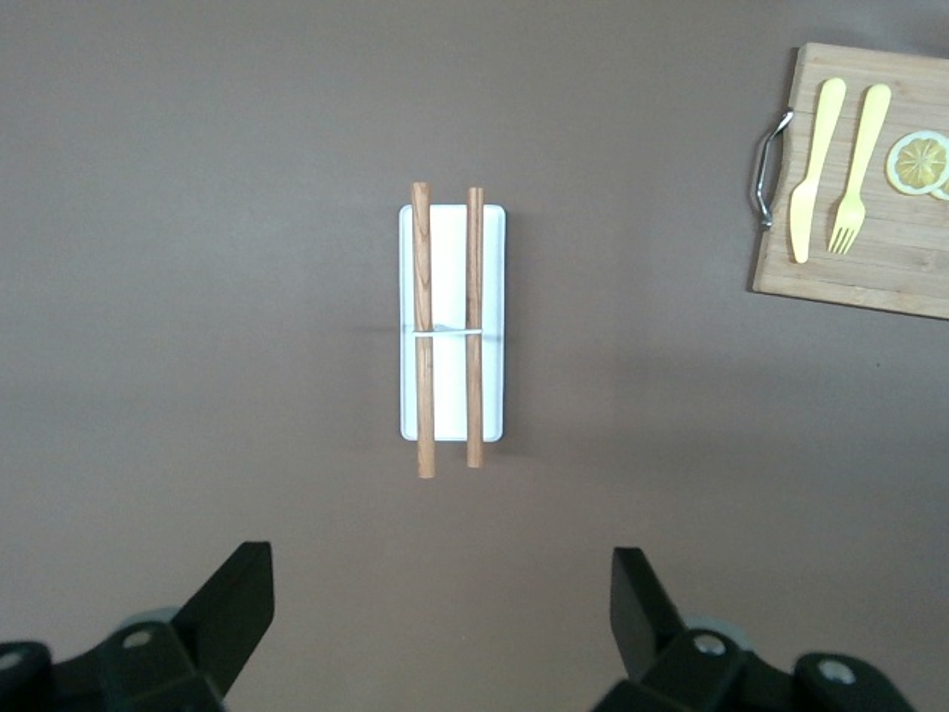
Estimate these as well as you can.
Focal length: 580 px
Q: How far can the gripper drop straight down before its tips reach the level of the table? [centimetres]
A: 44.0 cm
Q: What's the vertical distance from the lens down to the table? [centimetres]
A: 59.6 cm
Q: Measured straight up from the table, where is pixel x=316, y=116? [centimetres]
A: 0.0 cm
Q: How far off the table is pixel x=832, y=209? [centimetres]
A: 1.8 cm
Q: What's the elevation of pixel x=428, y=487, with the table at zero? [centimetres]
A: 0.0 cm
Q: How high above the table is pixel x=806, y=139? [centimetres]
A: 1.5 cm
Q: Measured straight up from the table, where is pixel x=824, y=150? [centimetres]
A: 1.8 cm
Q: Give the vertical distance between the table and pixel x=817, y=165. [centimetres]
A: 1.7 cm
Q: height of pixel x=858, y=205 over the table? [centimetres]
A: 2.1 cm
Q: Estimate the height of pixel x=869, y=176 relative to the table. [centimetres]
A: 1.8 cm
